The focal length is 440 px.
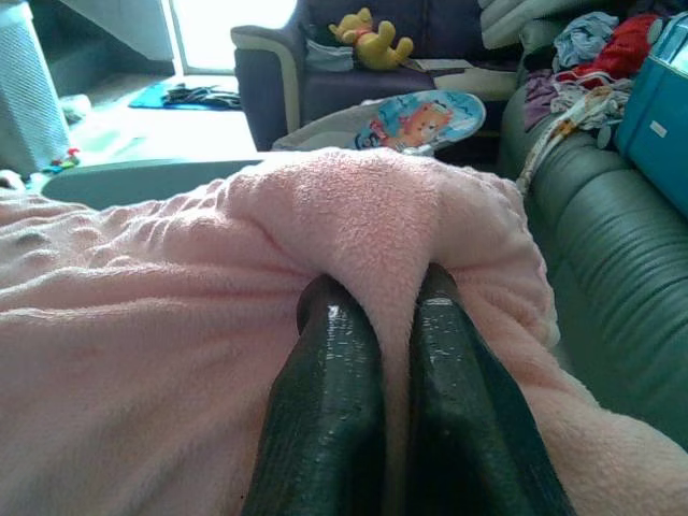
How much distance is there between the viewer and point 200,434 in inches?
3.36

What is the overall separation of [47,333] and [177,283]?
30 millimetres

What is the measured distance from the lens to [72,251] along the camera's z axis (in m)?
0.157

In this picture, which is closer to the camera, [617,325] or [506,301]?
[506,301]

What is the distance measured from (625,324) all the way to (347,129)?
1.036 metres

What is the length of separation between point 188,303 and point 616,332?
2.622ft

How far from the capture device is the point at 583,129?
3.351 ft

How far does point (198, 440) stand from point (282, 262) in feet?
0.131

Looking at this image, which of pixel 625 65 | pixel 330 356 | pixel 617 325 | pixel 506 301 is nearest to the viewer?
pixel 330 356

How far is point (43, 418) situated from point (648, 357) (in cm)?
76.2

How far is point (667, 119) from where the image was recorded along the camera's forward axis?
0.781 metres

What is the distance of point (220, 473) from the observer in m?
0.080

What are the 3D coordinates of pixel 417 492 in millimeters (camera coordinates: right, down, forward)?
(10, 34, 62)

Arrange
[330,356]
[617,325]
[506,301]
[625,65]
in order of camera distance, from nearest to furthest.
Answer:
[330,356] < [506,301] < [617,325] < [625,65]

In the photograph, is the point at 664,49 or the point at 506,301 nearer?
the point at 506,301

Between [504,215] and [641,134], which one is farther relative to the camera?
[641,134]

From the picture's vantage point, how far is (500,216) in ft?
0.396

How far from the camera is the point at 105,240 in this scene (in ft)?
0.531

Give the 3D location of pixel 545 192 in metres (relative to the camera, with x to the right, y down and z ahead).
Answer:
(0.466, -0.137, 1.032)

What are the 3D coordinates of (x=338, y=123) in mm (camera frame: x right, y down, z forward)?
(-31, -429, 1472)

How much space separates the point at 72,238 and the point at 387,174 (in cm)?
13.4

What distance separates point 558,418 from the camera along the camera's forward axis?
0.082m

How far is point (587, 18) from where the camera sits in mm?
1172
